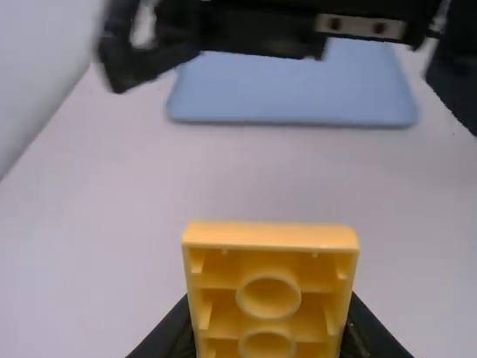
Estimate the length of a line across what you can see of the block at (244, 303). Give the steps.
Real size ~ 3.2 cm
Endpoints: (189, 303), (348, 303)
Size in the image = 348 - 189 = 159 px
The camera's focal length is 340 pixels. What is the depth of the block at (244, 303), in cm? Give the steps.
Distance from the camera = focal length * real size / size in the image = 340 * 3.2 / 159 = 6.8 cm
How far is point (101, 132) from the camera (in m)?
0.499
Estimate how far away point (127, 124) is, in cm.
51.1
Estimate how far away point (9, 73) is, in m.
0.464
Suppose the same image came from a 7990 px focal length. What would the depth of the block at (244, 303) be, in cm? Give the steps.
Distance from the camera = focal length * real size / size in the image = 7990 * 3.2 / 159 = 160.8 cm
